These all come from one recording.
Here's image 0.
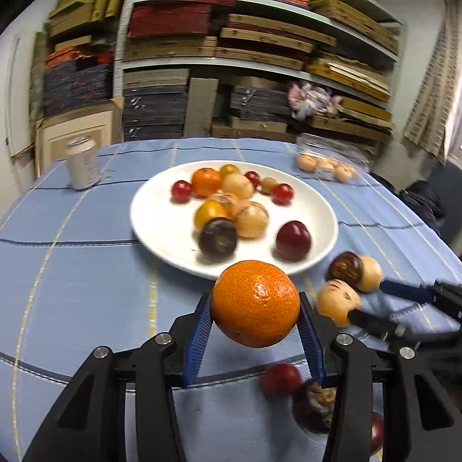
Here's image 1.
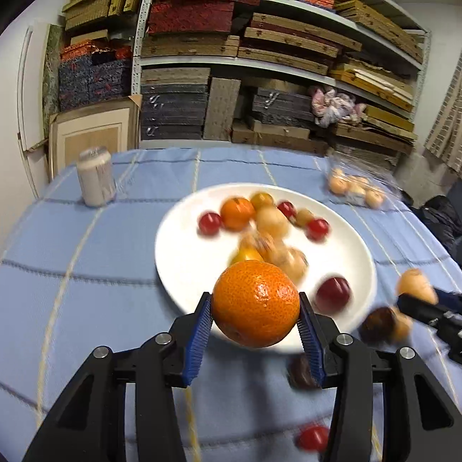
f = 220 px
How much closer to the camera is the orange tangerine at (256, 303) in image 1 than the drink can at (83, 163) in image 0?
173 mm
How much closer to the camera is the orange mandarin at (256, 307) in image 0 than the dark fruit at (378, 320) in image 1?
94 mm
